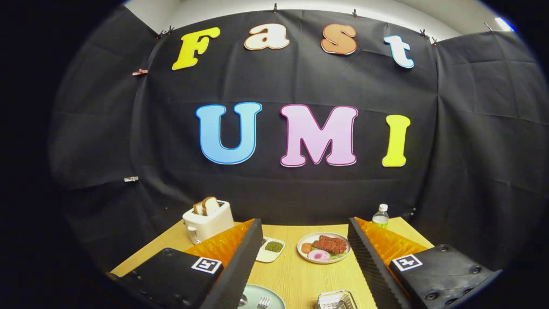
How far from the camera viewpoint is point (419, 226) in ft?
2.564

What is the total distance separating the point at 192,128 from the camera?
0.820 meters

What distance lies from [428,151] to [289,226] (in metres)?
0.927

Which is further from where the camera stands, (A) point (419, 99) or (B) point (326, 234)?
(A) point (419, 99)

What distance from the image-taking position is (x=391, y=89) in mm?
714

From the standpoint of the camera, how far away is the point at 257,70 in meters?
0.753

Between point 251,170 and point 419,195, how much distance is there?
100.2 centimetres

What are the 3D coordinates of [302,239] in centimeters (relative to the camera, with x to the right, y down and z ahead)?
(9.5, 38.2, 60.7)

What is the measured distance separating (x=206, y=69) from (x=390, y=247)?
1.006 metres

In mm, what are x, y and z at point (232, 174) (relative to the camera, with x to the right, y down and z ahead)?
(-203, 110, 828)

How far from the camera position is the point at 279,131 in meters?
0.776

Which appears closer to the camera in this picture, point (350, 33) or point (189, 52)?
point (350, 33)

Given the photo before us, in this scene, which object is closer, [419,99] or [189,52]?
[419,99]

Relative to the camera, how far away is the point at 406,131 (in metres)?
0.736

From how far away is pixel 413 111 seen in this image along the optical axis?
0.719 meters

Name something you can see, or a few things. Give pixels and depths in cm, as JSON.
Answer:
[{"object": "desk", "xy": [302, 279], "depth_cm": 39.5}]

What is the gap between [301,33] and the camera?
2.329ft

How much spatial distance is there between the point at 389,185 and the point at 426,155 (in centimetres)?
33.2
